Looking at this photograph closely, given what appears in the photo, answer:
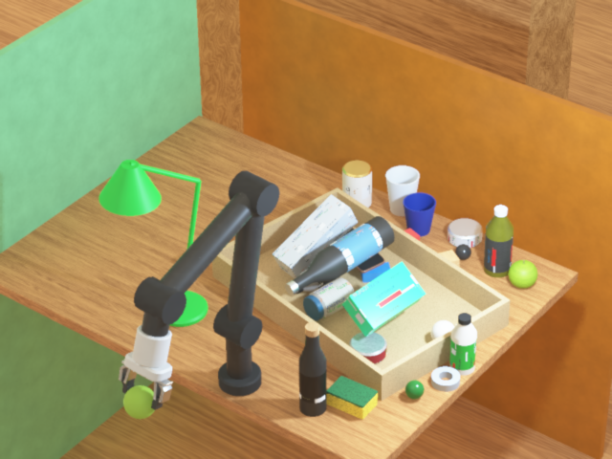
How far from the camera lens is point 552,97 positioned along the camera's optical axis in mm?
4696

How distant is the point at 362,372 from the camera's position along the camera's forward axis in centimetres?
426.6

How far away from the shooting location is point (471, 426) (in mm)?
5323

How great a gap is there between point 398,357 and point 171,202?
2.714ft

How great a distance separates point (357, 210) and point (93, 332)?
0.74 metres

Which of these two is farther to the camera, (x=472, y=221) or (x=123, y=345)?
(x=472, y=221)

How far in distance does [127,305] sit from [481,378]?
48.58 inches

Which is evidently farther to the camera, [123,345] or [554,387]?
[554,387]

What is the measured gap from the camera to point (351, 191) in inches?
188.79

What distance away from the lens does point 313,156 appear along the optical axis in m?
5.31

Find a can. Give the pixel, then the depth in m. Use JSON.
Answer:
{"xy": [358, 181], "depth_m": 4.773}

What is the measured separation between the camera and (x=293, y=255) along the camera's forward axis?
14.977 feet

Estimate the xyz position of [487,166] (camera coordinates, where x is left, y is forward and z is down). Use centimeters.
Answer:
(-46.5, 492.8, -16.1)

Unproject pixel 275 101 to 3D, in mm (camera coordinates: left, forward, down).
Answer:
(83, 5299, -352)

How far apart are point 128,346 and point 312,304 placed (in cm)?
43.4

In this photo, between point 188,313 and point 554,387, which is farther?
point 554,387

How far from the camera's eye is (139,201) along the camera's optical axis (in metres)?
4.22

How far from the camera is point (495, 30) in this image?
554.4 cm
